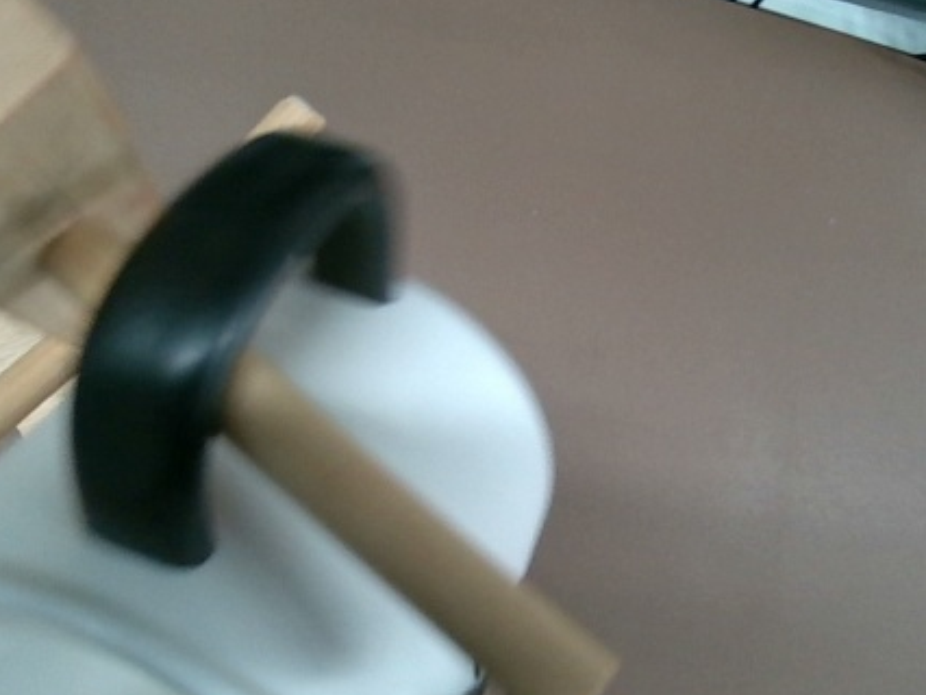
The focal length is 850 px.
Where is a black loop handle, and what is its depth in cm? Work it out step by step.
Location: (290, 198)
Opposite edges: (89, 524), (345, 148)
Size in the image = √((345 - 89)² + (524 - 148)²) = 455 px
Actual size ≈ 5.6 cm
Distance from the camera = focal length × actual size / size in the image = 850 × 5.6 / 455 = 10.5 cm
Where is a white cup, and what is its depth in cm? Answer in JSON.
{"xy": [5, 648], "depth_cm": 13.7}
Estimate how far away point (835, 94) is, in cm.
49.5
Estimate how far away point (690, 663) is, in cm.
44.3
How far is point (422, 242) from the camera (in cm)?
42.8
